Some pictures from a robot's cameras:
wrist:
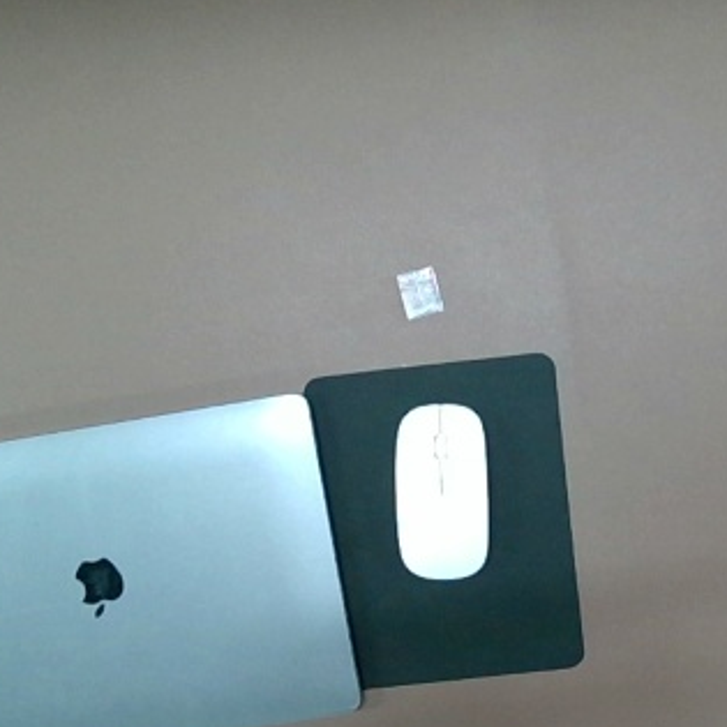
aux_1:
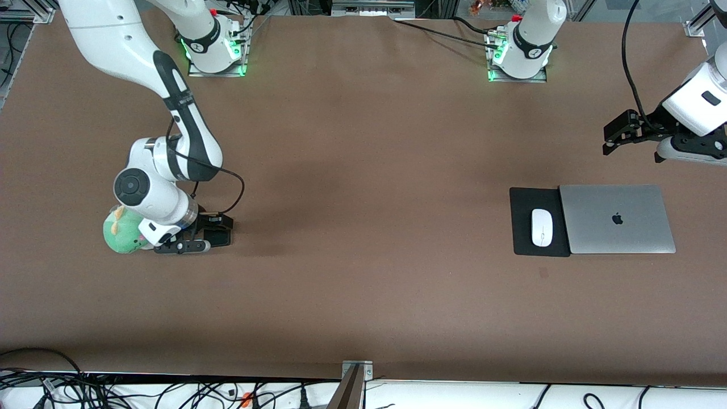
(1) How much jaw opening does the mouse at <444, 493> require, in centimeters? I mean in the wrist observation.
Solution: 6.0 centimetres
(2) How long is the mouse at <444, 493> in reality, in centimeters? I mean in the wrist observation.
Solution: 11.4 centimetres
